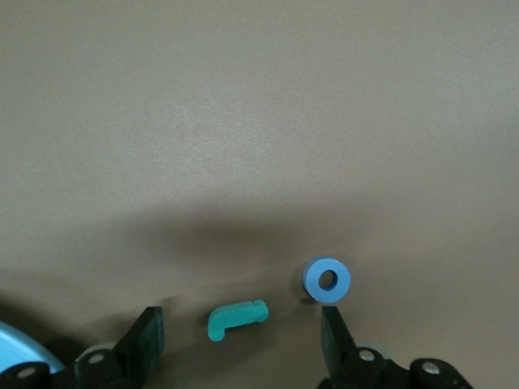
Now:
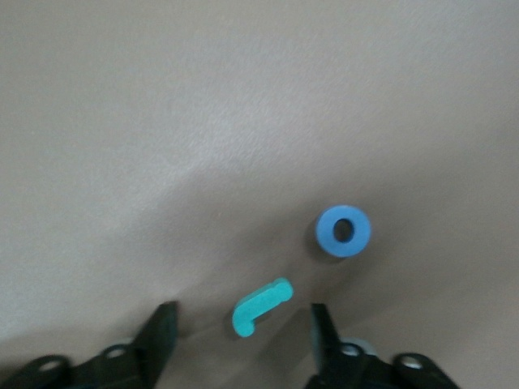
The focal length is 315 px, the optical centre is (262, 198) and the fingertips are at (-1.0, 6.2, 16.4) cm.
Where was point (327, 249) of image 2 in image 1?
[310, 292]
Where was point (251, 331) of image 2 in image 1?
[222, 337]
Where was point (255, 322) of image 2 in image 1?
[226, 331]
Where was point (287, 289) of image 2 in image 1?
[264, 312]
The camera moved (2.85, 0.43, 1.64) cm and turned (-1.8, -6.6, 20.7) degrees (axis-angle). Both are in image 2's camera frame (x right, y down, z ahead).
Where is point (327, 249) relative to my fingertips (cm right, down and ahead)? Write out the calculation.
Match in image 1: (310, 292)
Lens distortion: small
With the camera's turn undone = (310, 292) rotated by (1.8, 6.6, -20.7) degrees = (376, 254)
Parallax in x = 376 - 327 = 49 px
Pixels from centre = 376 - 262 = 114 px
Depth = (focal length × move right - pixels from centre × move ahead) / parallax = (315 × 2.85 - 114 × 1.64) / 49 = (897.75 - 186.96) / 49 = 710.79 / 49 = 14.5 cm
Right of the camera = (x - centre x) × depth / focal length = (327 - 262) × 14.5 / 315 = 3.0 cm
Down from the camera = (y - centre y) × depth / focal length = (249 - 198) × 14.5 / 315 = 2.3 cm
From the fingertips = (right, down, depth) - fingertips = (3.0, 2.3, 14.5) - (-1.0, 6.2, 16.4) = (4.0, -3.9, -1.9) cm
Between the fingers? no
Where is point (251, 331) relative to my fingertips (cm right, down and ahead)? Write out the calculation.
Match in image 1: (222, 337)
Lens distortion: small
With the camera's turn undone = (222, 337) rotated by (1.8, 6.6, -20.7) degrees = (307, 324)
Parallax in x = 307 - 251 = 56 px
Pixels from centre = 307 - 262 = 45 px
Depth = (focal length × move right - pixels from centre × move ahead) / parallax = (315 × 2.85 - 45 × 1.64) / 56 = (897.75 - 73.8) / 56 = 823.95 / 56 = 14.7 cm
Right of the camera = (x - centre x) × depth / focal length = (251 - 262) × 14.7 / 315 = -0.5 cm
Down from the camera = (y - centre y) × depth / focal length = (331 - 198) × 14.7 / 315 = 6.2 cm
From the fingertips = (right, down, depth) - fingertips = (-0.5, 6.2, 14.7) - (-1.0, 6.2, 16.4) = (0.5, 0.0, -1.7) cm
Between the fingers? yes
